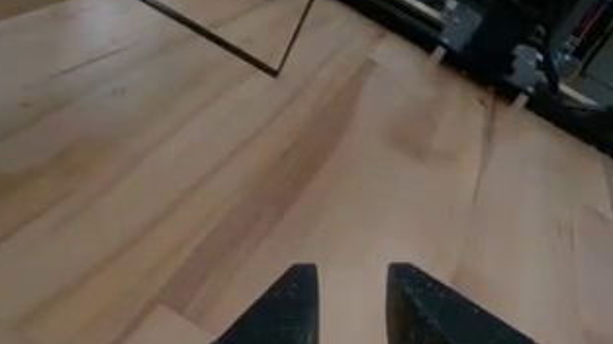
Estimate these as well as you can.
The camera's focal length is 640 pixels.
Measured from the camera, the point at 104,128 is 36.9 centimeters away.
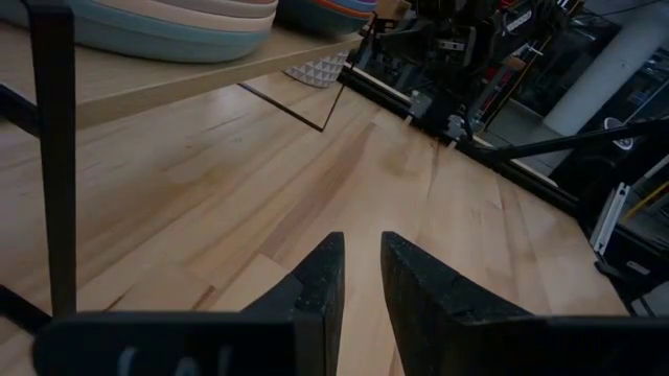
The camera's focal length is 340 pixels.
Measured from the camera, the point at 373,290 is 30.8 centimeters away.
